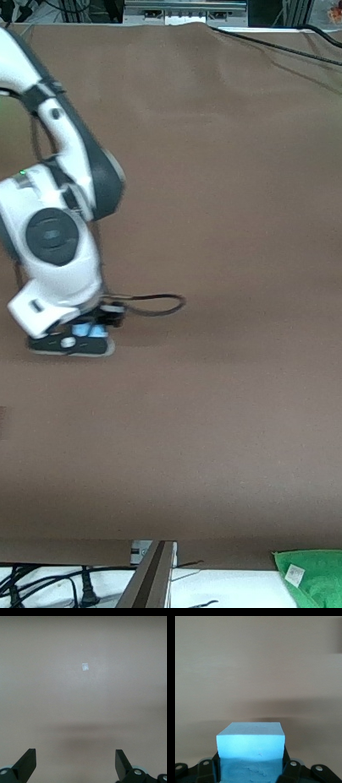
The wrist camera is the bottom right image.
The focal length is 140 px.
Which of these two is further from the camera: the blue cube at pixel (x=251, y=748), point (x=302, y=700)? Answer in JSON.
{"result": "point (x=302, y=700)"}

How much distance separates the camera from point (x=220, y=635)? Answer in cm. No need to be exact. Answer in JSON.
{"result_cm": 24}

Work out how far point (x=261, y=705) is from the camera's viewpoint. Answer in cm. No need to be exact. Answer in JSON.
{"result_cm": 26}

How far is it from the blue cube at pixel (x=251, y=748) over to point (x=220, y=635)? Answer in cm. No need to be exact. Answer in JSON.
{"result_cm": 21}

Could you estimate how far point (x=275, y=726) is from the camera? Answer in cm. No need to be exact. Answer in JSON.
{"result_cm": 16}

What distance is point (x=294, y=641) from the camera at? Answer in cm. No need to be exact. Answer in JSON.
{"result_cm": 25}

